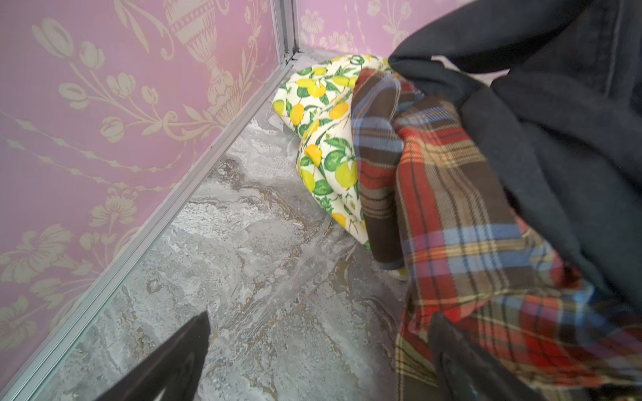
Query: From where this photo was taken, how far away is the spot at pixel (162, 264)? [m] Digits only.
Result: 0.222
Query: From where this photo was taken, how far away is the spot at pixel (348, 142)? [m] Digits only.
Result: 0.210
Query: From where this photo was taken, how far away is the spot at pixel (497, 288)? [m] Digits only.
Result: 0.108
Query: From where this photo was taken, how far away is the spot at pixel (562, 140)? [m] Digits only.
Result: 0.150
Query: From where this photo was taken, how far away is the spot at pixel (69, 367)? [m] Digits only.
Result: 0.179
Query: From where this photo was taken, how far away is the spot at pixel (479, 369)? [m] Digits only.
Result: 0.065
